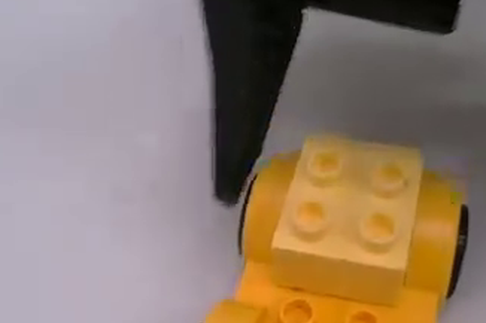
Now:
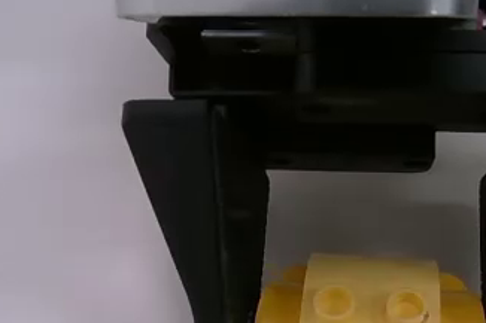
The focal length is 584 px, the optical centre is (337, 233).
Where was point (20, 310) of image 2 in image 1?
[105, 181]
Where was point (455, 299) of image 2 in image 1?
moved
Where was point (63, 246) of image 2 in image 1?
[145, 131]
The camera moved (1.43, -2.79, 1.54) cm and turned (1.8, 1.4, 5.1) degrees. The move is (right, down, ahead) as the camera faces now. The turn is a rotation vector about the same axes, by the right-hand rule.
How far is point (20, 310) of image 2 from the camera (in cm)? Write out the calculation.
Match in image 1: (105, 181)
Lens distortion: small
With the camera's turn undone = (105, 181) rotated by (-1.8, -1.4, -5.1) degrees = (86, 221)
Disparity in y = 221 - 310 = -89 px
Pixels from centre = 221 - 233 = -12 px
Depth = (focal length * move down - pixels from centre * move ahead) / disparity = (584 * (-2.79) - (-12) * 1.54) / (-89) = (-1629.36 - (-18.48)) / (-89) = -1610.88 / (-89) = 18.1 cm
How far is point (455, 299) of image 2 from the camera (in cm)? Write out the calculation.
Match in image 1: it moved, so can't triangulate
Estimated depth ≈ 14.3 cm
